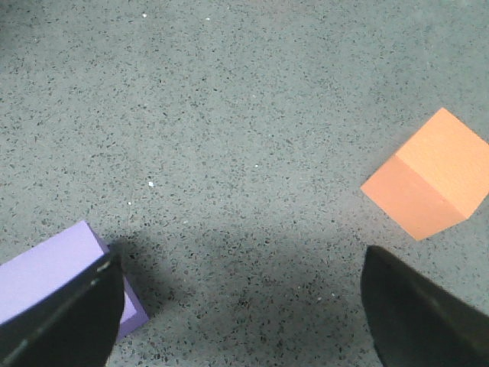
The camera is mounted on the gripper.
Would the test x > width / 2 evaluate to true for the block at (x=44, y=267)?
no
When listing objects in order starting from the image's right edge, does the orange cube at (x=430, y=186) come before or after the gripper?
before
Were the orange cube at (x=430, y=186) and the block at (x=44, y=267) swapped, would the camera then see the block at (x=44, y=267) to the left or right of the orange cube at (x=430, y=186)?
right
